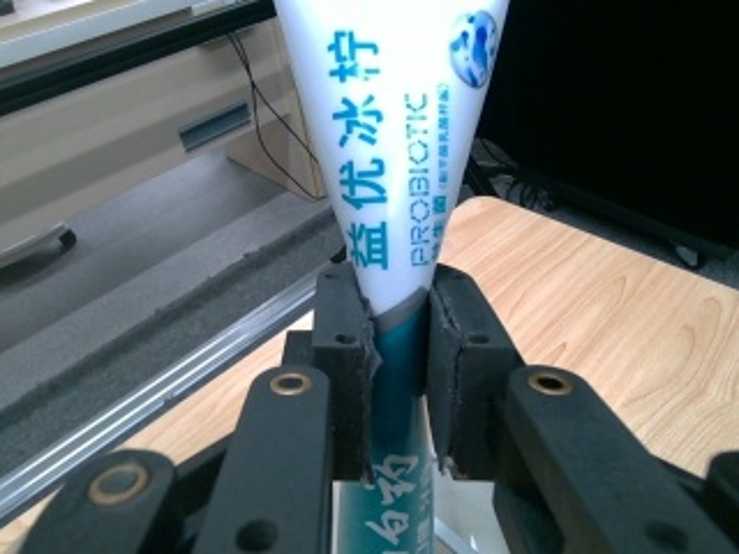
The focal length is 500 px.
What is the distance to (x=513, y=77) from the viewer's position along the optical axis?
1.339 meters

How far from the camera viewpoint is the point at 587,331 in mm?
400

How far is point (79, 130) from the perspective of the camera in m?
1.107

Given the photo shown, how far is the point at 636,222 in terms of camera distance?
1295 millimetres

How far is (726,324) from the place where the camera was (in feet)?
1.288

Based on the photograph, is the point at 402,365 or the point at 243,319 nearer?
the point at 402,365

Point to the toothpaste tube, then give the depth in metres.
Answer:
[402,174], 0.079 metres

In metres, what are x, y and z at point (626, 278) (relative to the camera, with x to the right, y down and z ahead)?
(0.218, 0.001, 0.439)

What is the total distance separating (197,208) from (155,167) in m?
0.483

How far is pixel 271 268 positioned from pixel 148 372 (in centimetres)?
44.5

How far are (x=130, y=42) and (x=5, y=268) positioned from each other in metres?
1.171

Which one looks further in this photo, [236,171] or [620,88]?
[236,171]

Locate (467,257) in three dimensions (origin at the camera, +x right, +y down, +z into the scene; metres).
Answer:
(0.091, -0.018, 0.479)

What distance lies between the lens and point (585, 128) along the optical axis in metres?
1.257

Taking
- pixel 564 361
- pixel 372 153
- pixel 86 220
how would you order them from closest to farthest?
pixel 372 153, pixel 564 361, pixel 86 220

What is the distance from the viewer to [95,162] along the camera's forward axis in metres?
1.164

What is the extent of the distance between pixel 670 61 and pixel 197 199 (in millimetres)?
1458

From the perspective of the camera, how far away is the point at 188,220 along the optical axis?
66.89 inches
